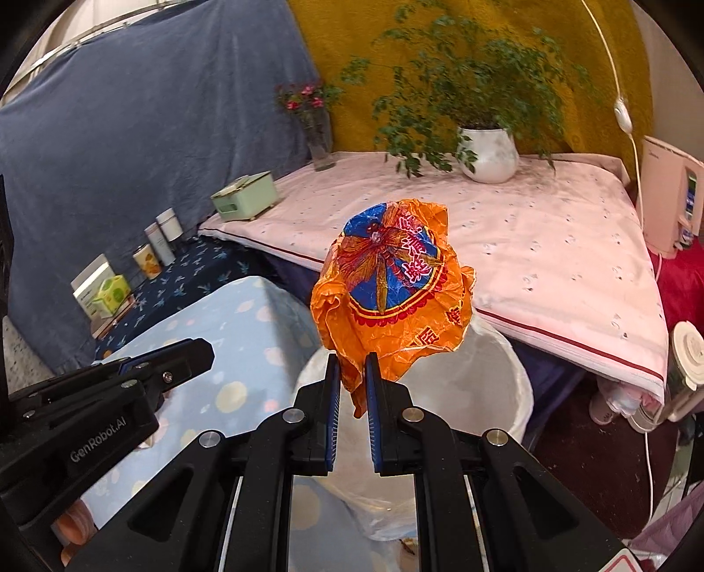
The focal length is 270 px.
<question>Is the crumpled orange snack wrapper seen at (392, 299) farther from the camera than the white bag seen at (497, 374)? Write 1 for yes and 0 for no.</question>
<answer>0</answer>
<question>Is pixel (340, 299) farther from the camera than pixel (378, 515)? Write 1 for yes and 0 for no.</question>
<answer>0</answer>
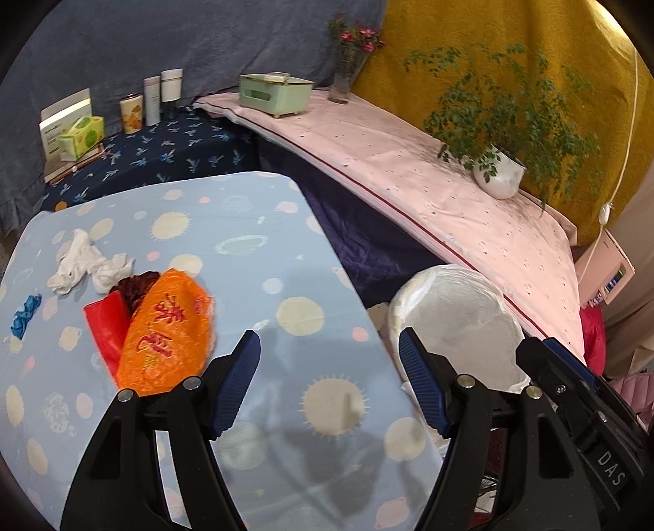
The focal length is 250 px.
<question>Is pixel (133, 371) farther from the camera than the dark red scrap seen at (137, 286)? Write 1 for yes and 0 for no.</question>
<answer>0</answer>
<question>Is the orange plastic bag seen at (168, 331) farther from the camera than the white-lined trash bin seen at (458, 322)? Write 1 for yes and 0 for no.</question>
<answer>0</answer>
